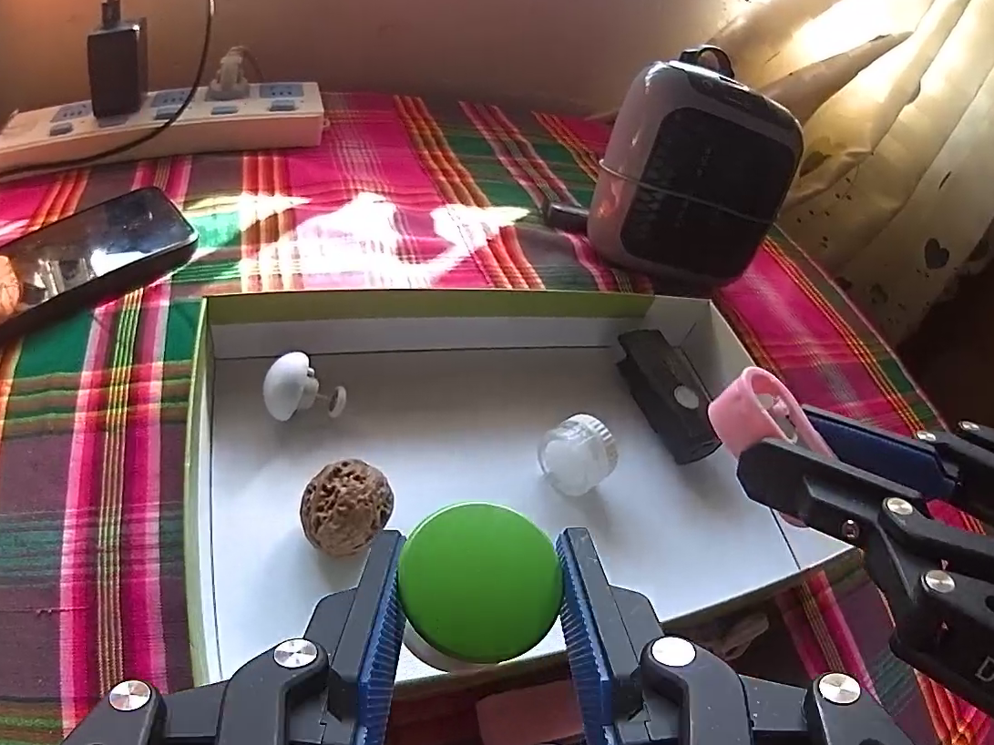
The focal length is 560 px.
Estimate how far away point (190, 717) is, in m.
0.067
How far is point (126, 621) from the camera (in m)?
0.144
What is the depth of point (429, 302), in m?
0.225
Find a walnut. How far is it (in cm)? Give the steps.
Location: (345, 508)
Edge pixels: (310, 542), (378, 470)
Span in pixels = √((378 - 310)² + (542 - 470)²) = 99 px
Real span ≈ 3.1 cm
Distance from the camera = focal length × real span / span in pixels = 560 × 3.1 / 99 = 17.5 cm
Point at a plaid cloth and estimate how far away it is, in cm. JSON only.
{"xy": [26, 533], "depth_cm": 14.9}
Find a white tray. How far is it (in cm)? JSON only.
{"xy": [452, 402], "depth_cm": 23.2}
